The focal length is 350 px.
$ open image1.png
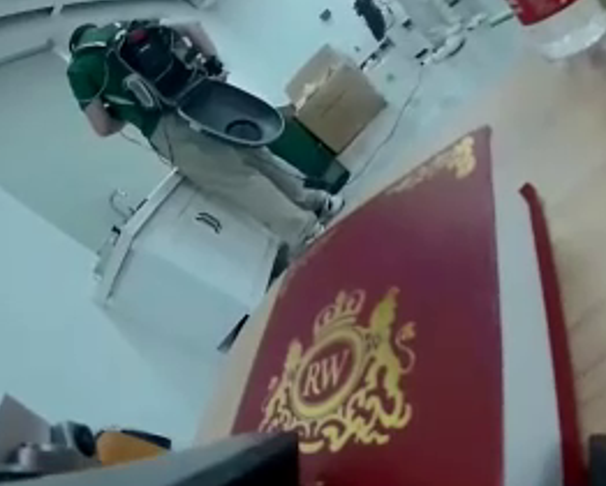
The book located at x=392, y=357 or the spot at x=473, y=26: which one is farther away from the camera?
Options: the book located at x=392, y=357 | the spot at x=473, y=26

the spot at x=473, y=26

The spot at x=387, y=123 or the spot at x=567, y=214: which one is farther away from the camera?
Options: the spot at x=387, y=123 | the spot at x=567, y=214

the spot at x=387, y=123

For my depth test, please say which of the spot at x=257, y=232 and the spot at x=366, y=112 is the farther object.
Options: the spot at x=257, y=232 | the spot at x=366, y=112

the spot at x=366, y=112

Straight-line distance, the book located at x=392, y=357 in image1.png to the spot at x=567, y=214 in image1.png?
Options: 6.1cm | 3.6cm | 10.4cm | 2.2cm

10.4cm

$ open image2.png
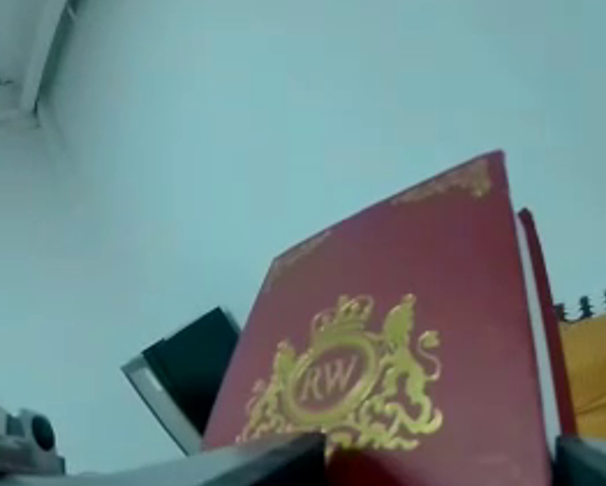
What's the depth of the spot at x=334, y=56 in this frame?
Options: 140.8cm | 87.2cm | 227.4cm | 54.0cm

87.2cm

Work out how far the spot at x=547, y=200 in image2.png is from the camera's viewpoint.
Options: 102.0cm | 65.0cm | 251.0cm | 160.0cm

65.0cm

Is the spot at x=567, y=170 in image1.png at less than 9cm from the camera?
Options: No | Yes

No

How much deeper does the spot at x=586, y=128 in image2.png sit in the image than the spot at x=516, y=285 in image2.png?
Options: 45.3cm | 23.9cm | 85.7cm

45.3cm

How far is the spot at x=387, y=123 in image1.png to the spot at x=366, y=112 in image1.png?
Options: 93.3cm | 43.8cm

43.8cm

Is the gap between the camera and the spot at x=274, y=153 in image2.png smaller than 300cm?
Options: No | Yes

Yes

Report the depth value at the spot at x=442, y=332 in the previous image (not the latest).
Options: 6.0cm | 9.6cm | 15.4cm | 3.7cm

9.6cm

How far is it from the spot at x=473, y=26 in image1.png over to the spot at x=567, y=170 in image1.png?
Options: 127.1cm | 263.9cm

263.9cm

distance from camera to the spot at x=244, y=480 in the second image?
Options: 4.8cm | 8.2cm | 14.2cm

8.2cm

